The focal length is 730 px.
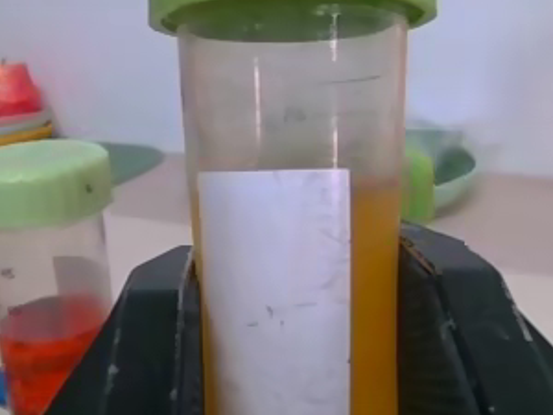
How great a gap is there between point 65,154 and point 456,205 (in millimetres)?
388

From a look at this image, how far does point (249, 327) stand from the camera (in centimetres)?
7.8

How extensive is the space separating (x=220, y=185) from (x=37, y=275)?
93 mm

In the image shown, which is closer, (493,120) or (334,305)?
(334,305)

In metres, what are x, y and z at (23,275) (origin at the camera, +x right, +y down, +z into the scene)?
(-0.056, 0.015, 0.158)

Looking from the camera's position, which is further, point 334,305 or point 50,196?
point 50,196

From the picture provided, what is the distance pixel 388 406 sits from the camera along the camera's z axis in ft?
0.28

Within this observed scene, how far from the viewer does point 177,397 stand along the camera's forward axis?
0.213 ft

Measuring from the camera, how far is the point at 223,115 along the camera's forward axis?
0.08 meters

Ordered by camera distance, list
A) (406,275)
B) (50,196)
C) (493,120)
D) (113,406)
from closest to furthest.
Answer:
(113,406)
(406,275)
(50,196)
(493,120)

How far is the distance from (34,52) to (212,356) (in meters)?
0.74

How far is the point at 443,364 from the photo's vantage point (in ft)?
0.23

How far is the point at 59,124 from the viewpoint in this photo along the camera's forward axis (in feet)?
2.52

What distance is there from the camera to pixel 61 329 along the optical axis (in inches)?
6.43

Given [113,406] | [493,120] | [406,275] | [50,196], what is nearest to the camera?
[113,406]

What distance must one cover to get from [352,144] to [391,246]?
14 millimetres

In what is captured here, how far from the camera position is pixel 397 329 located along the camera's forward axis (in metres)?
0.09

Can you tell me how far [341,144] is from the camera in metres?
0.08

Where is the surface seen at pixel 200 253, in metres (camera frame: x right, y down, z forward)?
(-0.009, 0.005, 0.083)

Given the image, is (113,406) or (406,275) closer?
(113,406)

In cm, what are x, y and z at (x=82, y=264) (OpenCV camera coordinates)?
(-4.3, 1.3, 16.0)
